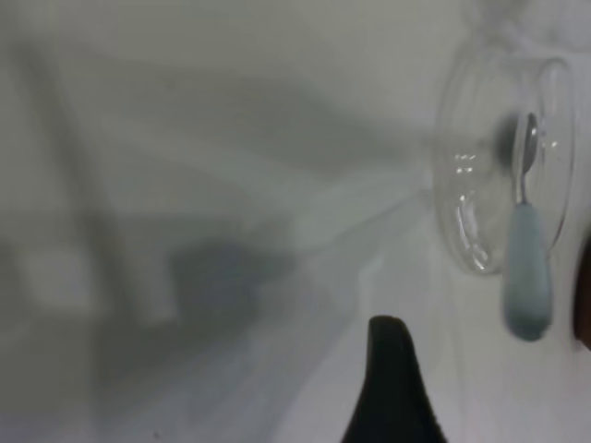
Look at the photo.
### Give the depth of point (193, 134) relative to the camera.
The camera is 11 cm from point (193, 134).

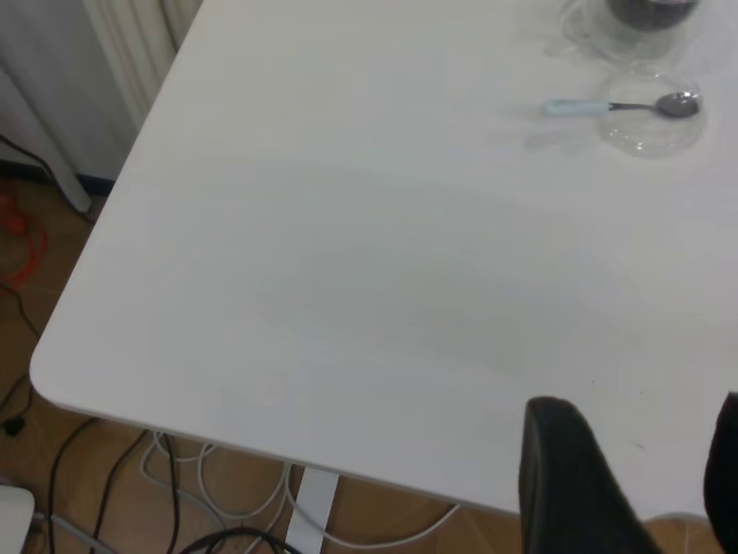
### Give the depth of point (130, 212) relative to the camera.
The camera is 55 cm from point (130, 212).

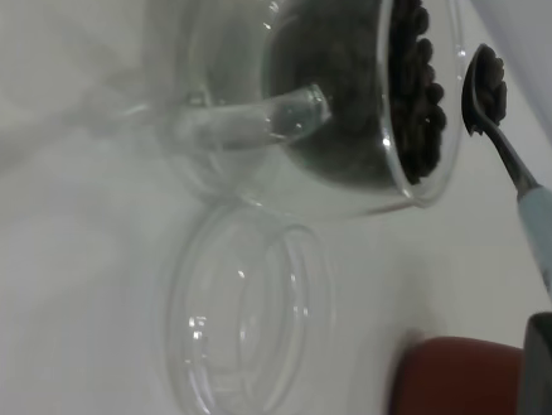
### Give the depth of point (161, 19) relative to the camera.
The camera is 26 cm from point (161, 19).

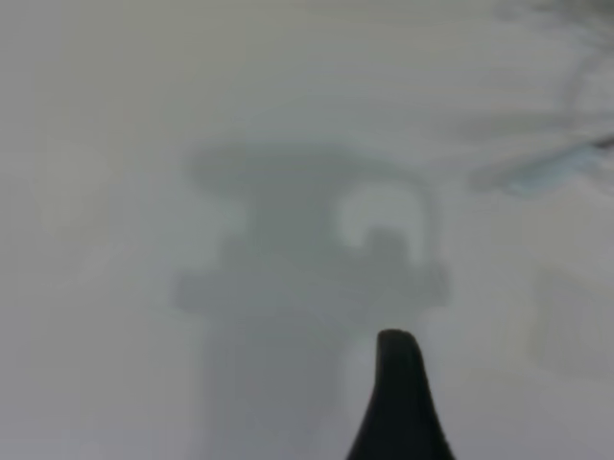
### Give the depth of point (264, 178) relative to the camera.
The camera is 35 cm from point (264, 178).

